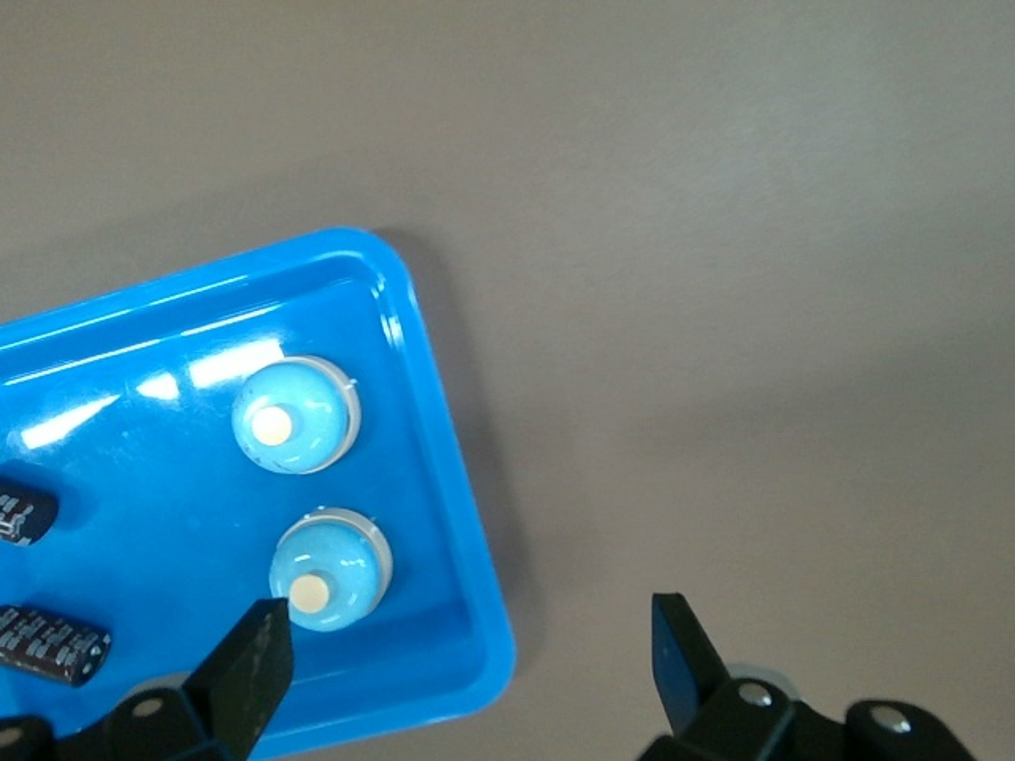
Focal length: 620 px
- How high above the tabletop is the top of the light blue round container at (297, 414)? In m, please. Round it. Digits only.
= 0.05
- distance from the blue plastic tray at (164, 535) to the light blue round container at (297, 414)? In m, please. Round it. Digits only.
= 0.13
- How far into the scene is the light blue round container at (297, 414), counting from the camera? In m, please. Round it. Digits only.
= 0.30
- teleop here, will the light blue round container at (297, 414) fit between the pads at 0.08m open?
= yep
